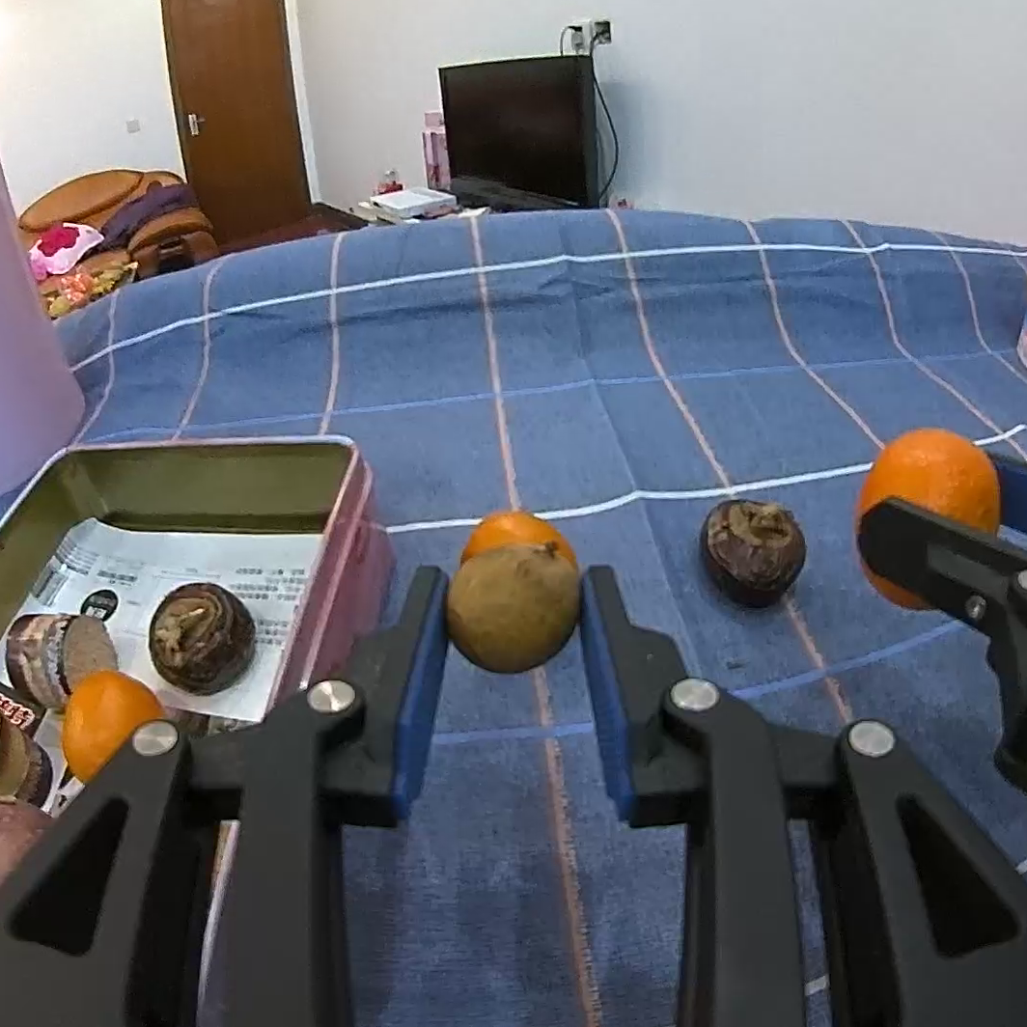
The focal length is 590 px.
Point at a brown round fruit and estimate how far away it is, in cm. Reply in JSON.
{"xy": [512, 610], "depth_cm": 10.4}
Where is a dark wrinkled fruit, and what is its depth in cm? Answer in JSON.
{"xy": [752, 552], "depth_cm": 17.8}
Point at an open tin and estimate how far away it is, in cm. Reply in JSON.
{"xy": [362, 529], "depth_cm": 17.7}
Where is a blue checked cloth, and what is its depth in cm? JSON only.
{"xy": [626, 353], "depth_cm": 32.1}
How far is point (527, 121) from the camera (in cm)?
156.2
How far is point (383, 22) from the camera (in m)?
2.29
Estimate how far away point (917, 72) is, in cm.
74.9
